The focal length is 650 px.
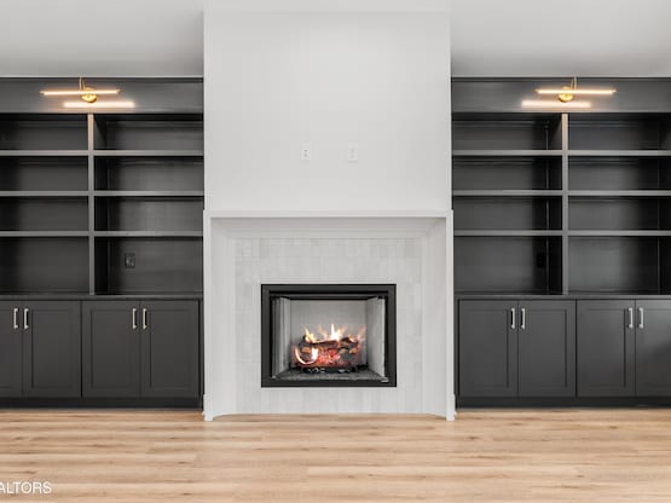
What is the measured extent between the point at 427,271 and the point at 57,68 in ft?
10.8

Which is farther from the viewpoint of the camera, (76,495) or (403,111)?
(403,111)

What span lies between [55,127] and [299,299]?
2453 millimetres

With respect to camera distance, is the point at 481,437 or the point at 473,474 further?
the point at 481,437

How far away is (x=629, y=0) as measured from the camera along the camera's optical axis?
4.51 m

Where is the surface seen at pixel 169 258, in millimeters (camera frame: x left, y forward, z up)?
(1329, 5209, -53)

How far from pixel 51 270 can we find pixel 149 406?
1.43 metres

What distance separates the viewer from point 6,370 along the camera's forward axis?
182 inches

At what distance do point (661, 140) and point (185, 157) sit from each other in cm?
377

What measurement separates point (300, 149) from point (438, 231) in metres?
1.11

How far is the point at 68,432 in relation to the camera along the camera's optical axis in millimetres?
4054

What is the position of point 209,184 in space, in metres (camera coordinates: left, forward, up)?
(0.86, 4.46, 0.46)

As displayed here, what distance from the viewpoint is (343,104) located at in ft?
14.8

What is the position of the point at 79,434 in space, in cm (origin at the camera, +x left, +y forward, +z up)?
(158, 399, -113)

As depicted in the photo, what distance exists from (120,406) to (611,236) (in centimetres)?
399

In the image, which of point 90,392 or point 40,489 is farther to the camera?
point 90,392

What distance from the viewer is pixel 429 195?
4492mm

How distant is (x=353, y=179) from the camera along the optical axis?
4.49m

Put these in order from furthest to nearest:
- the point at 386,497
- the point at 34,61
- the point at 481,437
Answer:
the point at 34,61 > the point at 481,437 > the point at 386,497

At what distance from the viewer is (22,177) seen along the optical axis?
5195mm

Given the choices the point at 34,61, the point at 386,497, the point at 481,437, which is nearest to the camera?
the point at 386,497

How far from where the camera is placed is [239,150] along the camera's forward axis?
4464 millimetres

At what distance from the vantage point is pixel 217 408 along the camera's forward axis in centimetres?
447
